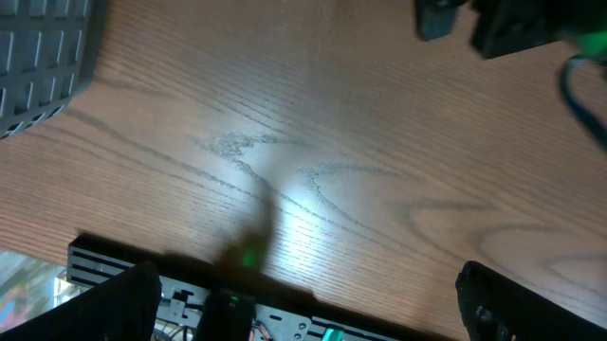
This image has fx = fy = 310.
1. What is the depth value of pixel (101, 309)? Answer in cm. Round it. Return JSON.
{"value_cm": 7}
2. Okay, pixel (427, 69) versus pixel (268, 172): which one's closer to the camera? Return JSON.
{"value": "pixel (427, 69)"}
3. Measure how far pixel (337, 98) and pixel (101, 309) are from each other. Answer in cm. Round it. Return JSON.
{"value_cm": 27}
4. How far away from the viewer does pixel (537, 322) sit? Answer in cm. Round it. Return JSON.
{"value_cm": 6}
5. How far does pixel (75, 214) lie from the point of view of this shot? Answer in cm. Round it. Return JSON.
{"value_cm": 37}
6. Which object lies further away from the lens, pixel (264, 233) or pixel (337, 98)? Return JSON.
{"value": "pixel (264, 233)"}
